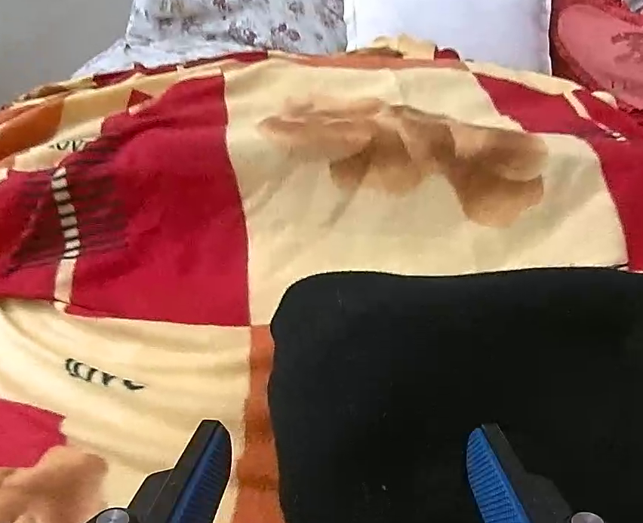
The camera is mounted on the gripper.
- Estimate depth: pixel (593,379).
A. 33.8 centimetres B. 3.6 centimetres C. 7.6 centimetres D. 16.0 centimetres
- D
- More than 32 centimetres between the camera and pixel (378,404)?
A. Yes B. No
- B
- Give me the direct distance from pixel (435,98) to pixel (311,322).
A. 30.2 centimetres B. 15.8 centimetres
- A
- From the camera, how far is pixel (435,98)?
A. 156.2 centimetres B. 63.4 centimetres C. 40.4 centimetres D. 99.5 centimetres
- C
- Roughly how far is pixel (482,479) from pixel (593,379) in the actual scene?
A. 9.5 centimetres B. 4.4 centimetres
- A
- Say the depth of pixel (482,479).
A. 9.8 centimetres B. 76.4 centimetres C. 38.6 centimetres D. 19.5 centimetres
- A
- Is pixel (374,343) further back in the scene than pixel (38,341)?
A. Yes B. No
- B
